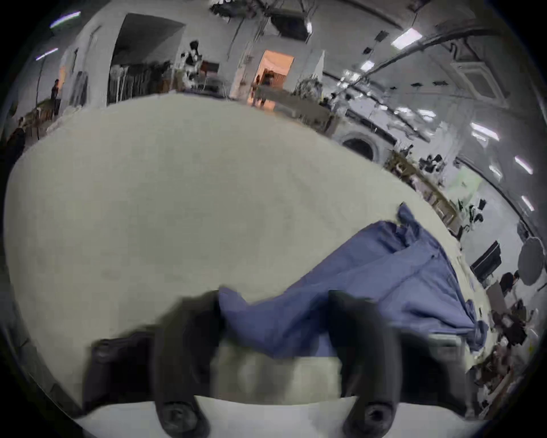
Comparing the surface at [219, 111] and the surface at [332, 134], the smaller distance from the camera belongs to the surface at [219, 111].
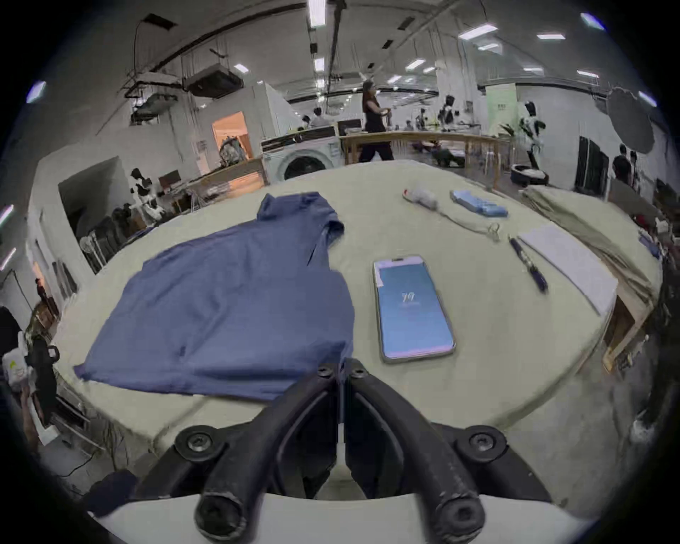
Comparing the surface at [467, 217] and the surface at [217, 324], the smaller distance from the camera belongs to the surface at [217, 324].
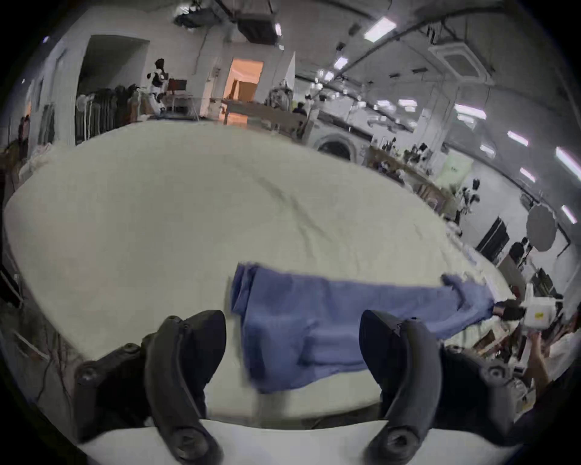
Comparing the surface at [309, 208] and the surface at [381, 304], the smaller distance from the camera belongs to the surface at [381, 304].
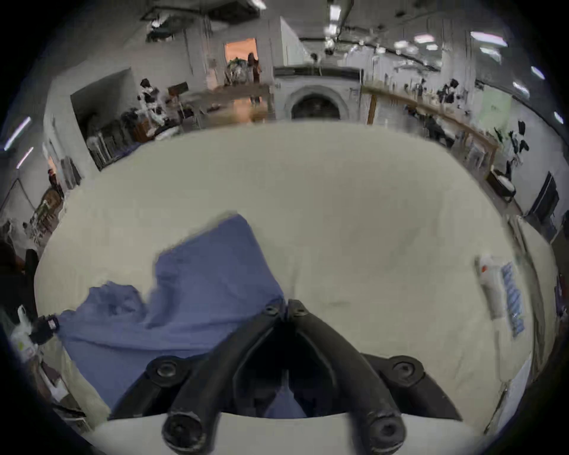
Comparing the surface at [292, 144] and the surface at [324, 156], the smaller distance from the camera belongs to the surface at [324, 156].
